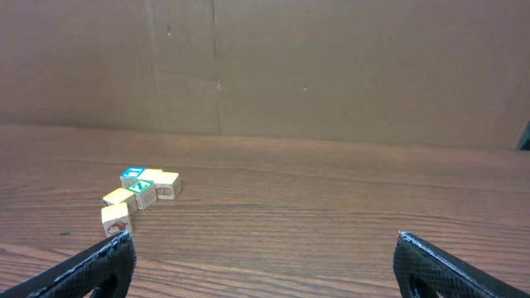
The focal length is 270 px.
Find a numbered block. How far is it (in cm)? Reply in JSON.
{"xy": [114, 213], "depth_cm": 33.8}
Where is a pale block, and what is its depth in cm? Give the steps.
Pixel: (122, 195)
Opposite edges: (108, 194), (136, 204)
Size in the image = √((136 − 108)² + (204 − 194)²) = 30 px
True size ≈ 4.0 cm
Distance = focal length × true size ÷ size in the image = 270 × 4.0 ÷ 30 = 36.0 cm
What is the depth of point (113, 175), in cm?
47.6
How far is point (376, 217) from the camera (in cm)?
37.9
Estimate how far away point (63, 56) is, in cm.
62.3
